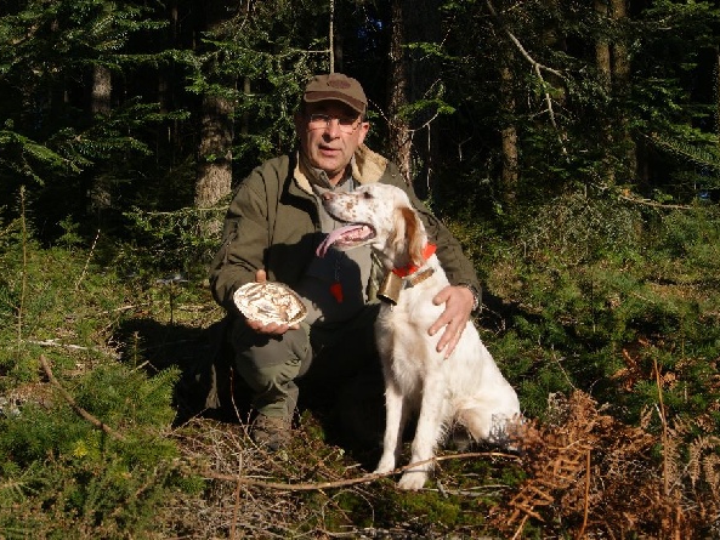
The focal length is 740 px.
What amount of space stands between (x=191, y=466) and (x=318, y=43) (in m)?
4.48

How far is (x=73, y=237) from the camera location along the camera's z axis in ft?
23.0

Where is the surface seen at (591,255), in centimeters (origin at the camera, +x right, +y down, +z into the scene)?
(192, -12, 611)

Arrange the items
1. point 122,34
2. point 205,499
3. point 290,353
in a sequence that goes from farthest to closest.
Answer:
point 122,34 > point 290,353 > point 205,499

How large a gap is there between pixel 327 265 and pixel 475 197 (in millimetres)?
6035

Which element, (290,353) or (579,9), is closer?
(290,353)

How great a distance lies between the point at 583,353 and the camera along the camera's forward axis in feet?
13.2

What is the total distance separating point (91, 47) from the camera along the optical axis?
619 centimetres

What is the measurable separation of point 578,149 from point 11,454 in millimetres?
4497

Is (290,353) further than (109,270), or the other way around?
(109,270)

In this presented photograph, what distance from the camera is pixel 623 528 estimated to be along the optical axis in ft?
8.72

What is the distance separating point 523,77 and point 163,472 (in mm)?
4733

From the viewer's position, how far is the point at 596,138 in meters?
6.01

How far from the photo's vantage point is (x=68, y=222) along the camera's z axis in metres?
6.82

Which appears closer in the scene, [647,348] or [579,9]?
[647,348]

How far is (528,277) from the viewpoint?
19.7 ft

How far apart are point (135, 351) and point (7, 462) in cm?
105

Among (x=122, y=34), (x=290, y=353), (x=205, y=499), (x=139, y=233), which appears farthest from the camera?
(x=139, y=233)

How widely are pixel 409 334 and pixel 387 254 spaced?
0.38 metres

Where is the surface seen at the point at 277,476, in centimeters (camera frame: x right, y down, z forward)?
(-37, 93, 333)

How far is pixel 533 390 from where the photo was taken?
3871 millimetres

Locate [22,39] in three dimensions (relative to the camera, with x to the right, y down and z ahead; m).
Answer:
(-2.83, -1.93, 6.14)

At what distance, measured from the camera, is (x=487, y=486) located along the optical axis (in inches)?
128
